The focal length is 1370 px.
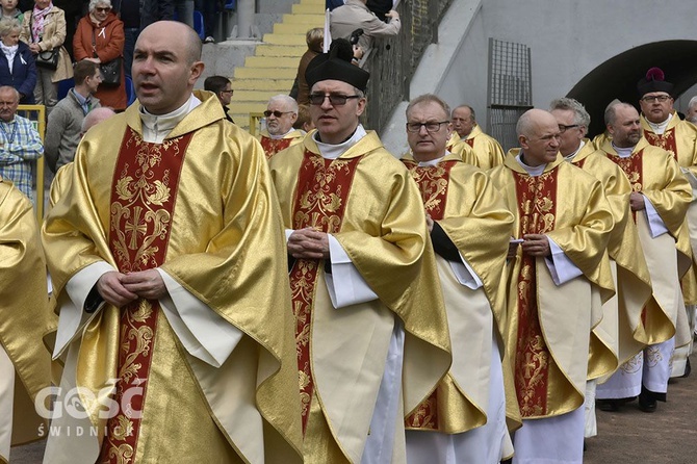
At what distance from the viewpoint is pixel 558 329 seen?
26.0 feet

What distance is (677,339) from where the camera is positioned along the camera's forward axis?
36.7 ft

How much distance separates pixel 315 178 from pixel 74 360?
63.6 inches

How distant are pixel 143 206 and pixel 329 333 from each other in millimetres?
1272

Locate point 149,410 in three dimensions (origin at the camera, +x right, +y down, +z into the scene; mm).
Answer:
(-716, 642, 4910)

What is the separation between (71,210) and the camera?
16.9ft

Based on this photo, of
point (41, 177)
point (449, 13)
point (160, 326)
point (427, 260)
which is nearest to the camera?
point (160, 326)

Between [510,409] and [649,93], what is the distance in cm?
475

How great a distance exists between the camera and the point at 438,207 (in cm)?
712

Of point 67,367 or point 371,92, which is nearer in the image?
point 67,367

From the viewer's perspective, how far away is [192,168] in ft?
16.7

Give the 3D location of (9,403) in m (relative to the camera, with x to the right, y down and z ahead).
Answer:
(-1.54, 0.78, 6.21)

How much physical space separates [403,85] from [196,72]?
970cm

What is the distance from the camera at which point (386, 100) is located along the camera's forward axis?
1416 cm

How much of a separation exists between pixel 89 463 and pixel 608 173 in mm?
4948

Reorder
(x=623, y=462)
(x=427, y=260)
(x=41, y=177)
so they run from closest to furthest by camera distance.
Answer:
(x=427, y=260) → (x=623, y=462) → (x=41, y=177)

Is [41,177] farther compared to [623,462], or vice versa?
[41,177]

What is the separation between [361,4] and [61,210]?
8.00m

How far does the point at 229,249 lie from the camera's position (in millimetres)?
4973

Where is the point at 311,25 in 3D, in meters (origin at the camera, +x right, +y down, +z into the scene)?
(-0.47, -2.63, 17.39)

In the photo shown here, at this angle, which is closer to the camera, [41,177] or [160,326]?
[160,326]

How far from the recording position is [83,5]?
47.4 ft

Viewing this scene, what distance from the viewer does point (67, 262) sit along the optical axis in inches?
199
